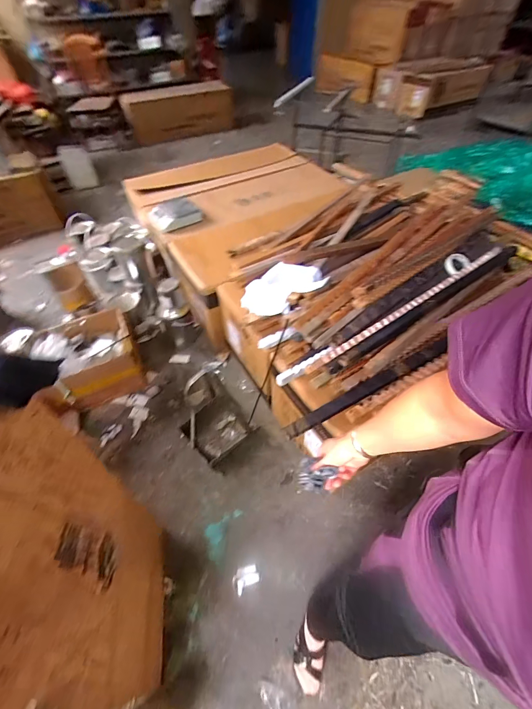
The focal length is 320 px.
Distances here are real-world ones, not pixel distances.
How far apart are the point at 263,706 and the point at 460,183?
2.669 meters

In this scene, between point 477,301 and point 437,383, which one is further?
point 477,301

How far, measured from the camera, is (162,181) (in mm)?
2198

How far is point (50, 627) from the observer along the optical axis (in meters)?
0.493

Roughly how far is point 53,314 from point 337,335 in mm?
1632

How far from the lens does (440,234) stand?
130.5 centimetres

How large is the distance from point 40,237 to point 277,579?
8.108 feet

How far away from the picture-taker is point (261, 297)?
1155mm

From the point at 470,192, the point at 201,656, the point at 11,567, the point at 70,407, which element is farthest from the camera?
the point at 470,192

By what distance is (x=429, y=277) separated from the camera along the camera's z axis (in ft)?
3.749

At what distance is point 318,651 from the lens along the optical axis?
0.869m

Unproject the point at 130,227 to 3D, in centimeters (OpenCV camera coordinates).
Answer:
(-83.0, -77.9, 193.7)

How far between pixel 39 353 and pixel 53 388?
16.5cm

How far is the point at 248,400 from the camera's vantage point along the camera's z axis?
57.50 inches

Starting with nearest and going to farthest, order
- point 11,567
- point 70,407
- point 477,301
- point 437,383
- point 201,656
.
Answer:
point 437,383 → point 11,567 → point 201,656 → point 477,301 → point 70,407

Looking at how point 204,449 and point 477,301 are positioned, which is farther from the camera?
point 204,449

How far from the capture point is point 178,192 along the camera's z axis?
1.987 metres

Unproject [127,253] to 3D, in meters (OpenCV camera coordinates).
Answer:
(-0.660, -0.483, 1.508)

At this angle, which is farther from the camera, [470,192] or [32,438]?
[470,192]

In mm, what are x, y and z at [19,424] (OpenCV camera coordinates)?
(-356, 101, 459)

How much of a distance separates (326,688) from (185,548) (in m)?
0.537

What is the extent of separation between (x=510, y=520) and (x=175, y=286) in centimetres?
136.8

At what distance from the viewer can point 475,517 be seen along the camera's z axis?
0.984 feet
